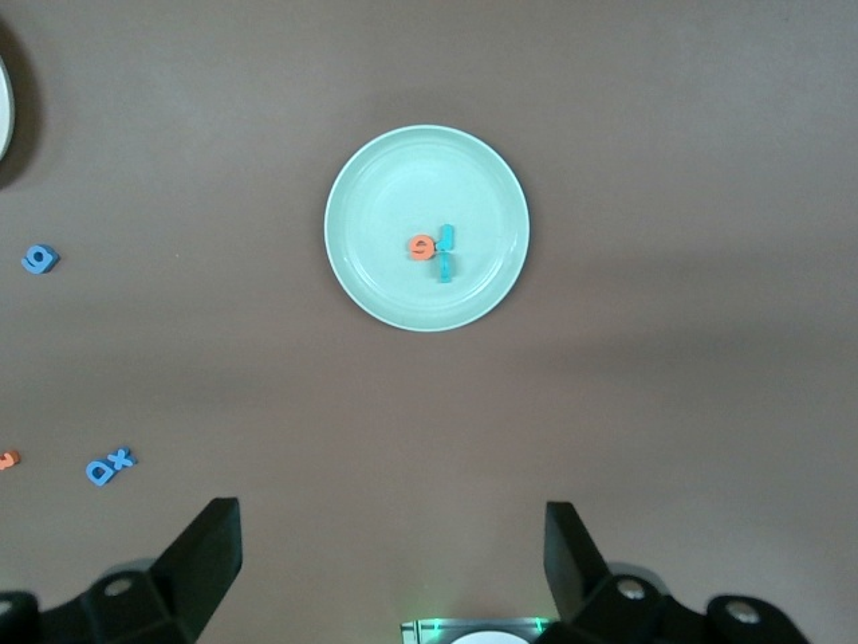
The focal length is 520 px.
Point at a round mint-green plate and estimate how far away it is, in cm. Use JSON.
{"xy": [421, 177], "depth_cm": 50.6}
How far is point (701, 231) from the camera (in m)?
0.51
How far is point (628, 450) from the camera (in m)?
0.59
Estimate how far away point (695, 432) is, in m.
0.58
